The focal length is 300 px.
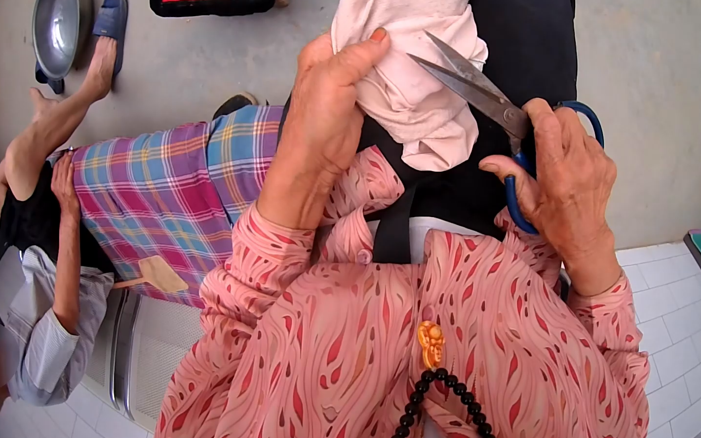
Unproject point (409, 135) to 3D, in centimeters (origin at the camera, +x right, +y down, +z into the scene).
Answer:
(4.5, -6.4, 22.1)

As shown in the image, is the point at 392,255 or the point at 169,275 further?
the point at 169,275

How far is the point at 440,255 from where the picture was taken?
0.632 ft

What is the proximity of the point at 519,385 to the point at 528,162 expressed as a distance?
164mm

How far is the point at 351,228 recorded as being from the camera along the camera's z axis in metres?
0.24

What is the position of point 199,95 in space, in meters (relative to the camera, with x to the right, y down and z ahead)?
(-0.423, -0.328, 0.698)

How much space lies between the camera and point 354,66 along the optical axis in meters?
0.17

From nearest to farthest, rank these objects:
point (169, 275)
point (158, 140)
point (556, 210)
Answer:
point (556, 210) < point (158, 140) < point (169, 275)

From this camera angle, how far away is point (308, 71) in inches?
6.78

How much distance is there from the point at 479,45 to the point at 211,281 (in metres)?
0.31

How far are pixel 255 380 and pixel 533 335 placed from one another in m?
0.19

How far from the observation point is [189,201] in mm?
443

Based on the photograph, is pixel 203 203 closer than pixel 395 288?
No

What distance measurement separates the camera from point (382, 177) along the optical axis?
0.27 meters

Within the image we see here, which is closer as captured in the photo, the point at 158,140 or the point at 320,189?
the point at 320,189

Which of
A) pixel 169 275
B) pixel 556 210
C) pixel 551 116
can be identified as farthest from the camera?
pixel 169 275

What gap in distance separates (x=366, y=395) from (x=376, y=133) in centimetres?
19.7

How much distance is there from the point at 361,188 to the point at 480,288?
0.440 ft

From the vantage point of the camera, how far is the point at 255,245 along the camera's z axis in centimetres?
22.6

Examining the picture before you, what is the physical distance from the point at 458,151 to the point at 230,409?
0.24 metres

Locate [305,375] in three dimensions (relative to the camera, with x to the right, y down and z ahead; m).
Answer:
(-0.027, 0.087, 0.151)

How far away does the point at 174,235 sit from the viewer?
0.53 meters

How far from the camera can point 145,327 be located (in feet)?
2.45
